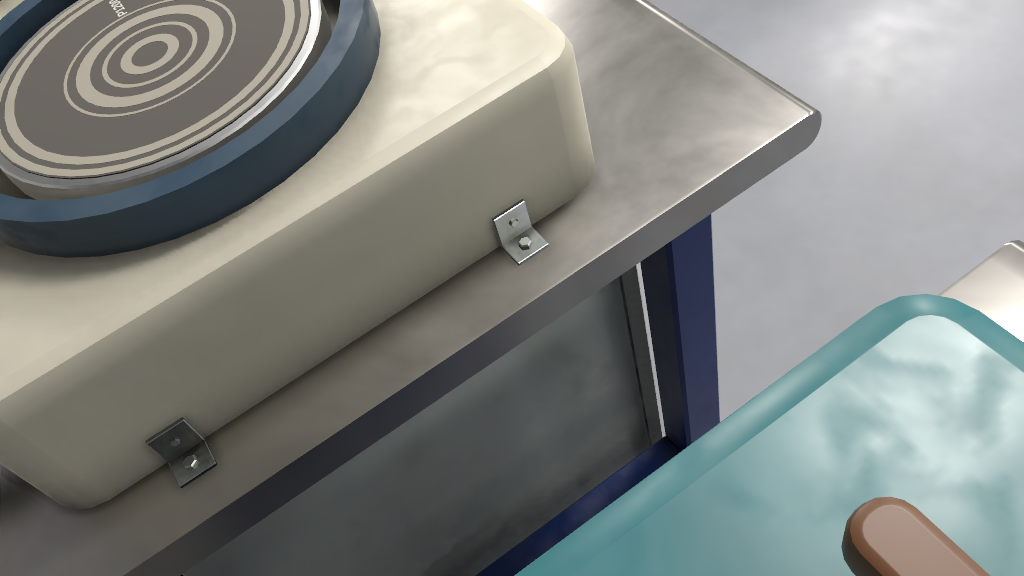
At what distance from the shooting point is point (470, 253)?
1.844 ft

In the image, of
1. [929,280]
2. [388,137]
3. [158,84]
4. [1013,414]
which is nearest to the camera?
[1013,414]

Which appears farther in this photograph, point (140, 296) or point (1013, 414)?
point (140, 296)

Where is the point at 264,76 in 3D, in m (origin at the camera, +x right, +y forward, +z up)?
(-0.142, 0.507, 0.121)

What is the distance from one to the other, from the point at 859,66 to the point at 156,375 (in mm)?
1746

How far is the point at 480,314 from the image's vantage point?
54.5cm

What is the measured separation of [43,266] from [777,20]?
72.67 inches

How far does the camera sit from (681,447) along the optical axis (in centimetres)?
104.8

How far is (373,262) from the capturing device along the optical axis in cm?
51.9

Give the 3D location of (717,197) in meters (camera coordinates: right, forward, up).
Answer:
(0.136, 0.587, 0.060)

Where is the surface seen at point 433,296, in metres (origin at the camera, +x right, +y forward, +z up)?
(-0.050, 0.561, -0.005)

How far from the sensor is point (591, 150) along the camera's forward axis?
586 millimetres

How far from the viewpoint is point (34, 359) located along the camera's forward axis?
1.464 feet

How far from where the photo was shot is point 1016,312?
1.549ft

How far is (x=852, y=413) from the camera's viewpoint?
9.64 inches

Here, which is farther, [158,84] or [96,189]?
[158,84]

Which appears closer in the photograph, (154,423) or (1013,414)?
(1013,414)

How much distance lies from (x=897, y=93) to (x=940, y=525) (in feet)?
5.830

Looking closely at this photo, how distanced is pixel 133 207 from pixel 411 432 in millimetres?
422

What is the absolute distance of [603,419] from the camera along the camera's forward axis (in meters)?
1.026

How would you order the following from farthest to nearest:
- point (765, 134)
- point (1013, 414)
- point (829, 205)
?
1. point (829, 205)
2. point (765, 134)
3. point (1013, 414)

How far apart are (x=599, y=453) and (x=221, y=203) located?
2.297 ft

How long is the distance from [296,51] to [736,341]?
1164 millimetres
